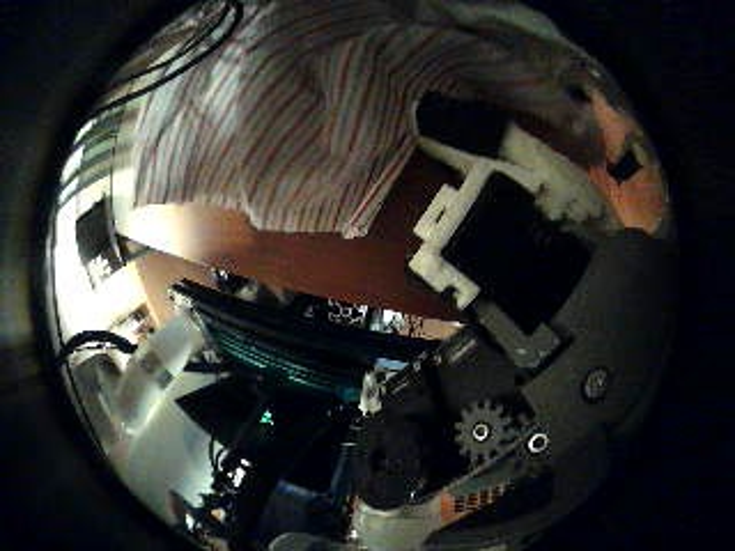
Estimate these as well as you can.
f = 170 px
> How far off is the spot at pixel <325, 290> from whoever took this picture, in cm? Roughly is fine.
9
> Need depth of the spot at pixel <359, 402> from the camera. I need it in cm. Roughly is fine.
25
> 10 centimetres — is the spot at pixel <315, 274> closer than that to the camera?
yes
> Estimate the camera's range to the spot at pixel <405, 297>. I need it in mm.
79
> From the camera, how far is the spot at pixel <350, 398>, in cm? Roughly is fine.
25
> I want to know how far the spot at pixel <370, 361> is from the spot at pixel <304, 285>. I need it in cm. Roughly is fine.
14
